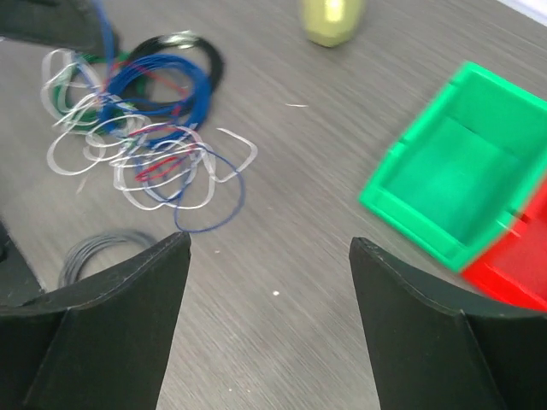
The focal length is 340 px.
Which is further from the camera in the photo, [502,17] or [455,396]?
[502,17]

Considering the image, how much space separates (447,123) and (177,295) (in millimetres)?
393

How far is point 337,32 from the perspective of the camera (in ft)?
1.381

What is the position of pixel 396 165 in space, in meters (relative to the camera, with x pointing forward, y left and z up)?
(0.339, -0.123, 0.040)

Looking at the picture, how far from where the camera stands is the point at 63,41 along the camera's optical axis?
0.191 meters

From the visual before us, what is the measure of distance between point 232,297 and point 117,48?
0.829 feet

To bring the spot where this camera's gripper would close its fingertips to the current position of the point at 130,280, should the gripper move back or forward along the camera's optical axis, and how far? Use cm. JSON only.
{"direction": "back", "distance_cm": 5.8}

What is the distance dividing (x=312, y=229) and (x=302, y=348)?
0.125m

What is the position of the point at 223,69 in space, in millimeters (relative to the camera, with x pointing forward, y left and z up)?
(465, 72, 188)

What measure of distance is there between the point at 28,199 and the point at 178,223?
0.202 metres

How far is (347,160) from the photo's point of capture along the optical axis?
0.402 m

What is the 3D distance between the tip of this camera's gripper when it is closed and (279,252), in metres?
0.223

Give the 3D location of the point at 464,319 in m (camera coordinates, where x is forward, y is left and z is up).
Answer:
(0.061, -0.035, -0.021)

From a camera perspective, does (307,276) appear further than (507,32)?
No

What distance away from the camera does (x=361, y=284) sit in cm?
13.2

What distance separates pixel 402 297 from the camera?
9.0cm

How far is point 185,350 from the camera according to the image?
341mm

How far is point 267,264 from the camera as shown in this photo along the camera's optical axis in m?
0.366

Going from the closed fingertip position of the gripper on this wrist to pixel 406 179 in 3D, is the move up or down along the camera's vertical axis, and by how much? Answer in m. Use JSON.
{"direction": "up", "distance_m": 0.047}

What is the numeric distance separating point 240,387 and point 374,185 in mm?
239

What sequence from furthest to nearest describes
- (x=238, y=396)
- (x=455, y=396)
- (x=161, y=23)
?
(x=161, y=23) > (x=238, y=396) > (x=455, y=396)

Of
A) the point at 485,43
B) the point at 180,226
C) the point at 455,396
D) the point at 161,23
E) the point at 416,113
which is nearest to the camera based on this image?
the point at 455,396

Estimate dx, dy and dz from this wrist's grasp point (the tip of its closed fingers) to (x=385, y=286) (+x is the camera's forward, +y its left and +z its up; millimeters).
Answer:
(-46, -37, -8)

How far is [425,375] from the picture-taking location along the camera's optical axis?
77mm

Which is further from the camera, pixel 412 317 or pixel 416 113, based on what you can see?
pixel 416 113

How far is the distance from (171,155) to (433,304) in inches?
15.57

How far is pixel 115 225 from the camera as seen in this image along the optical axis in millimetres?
396
